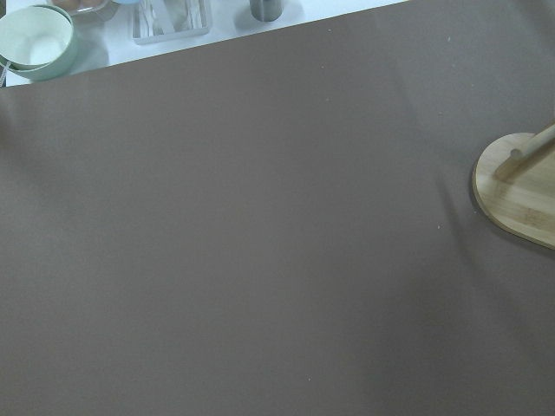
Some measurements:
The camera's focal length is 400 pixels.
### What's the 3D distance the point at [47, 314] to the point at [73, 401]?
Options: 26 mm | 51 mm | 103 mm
103 mm

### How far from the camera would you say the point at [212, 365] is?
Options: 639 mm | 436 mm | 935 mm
436 mm

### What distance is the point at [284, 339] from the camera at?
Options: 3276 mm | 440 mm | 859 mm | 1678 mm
440 mm

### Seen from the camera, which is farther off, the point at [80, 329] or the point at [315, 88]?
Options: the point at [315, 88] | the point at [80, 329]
the point at [315, 88]

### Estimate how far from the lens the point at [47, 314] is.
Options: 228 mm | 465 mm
465 mm

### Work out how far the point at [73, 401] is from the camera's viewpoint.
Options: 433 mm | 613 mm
433 mm

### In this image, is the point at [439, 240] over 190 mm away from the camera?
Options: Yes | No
Yes

